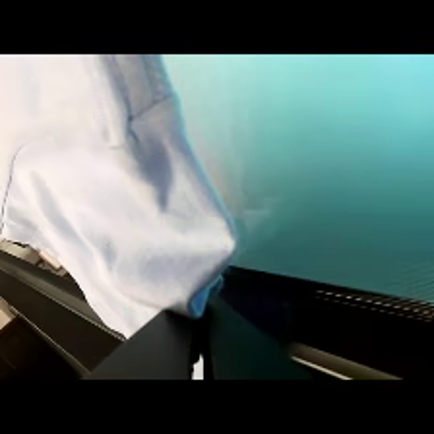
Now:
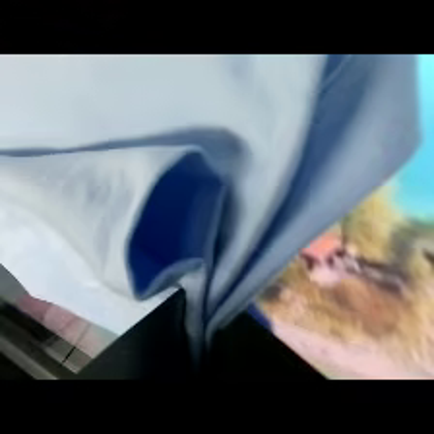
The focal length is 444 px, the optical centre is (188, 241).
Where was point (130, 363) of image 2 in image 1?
on the gripper
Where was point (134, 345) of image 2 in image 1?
on the gripper
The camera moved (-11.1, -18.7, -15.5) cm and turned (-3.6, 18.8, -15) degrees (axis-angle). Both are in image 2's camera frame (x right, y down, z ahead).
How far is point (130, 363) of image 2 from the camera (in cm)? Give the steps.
In image 1: it moves with the camera, so can't triangulate
Estimated depth ≈ 10.4 cm
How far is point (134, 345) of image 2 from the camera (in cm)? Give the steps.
In image 1: it moves with the camera, so can't triangulate
Estimated depth ≈ 11.3 cm
